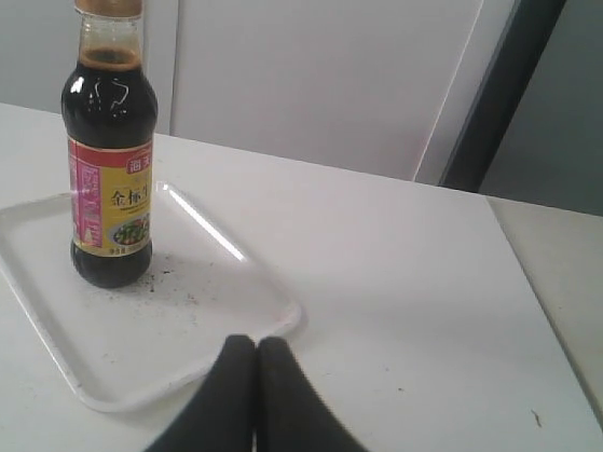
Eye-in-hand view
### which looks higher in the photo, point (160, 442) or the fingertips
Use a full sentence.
In the photo, the fingertips appear higher than point (160, 442).

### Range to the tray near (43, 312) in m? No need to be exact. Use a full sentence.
The z-distance from the camera to the tray near (43, 312) is 0.41 metres.

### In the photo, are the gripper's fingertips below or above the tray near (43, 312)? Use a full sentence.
The gripper's fingertips appear below the tray near (43, 312) in the photo.

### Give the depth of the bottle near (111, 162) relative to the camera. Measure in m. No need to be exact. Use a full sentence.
The camera sees the bottle near (111, 162) at a depth of 0.37 metres.

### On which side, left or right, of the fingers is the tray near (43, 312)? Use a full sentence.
Relative to the gripper, the tray near (43, 312) is on the left.

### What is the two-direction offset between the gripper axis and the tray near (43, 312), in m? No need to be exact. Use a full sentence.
The sideways and vertical offset from the gripper's axis to the tray near (43, 312) is 0.16 metres left and 0.13 metres down.

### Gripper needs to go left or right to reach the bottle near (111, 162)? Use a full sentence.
Relative to the gripper, the bottle near (111, 162) is on the left.

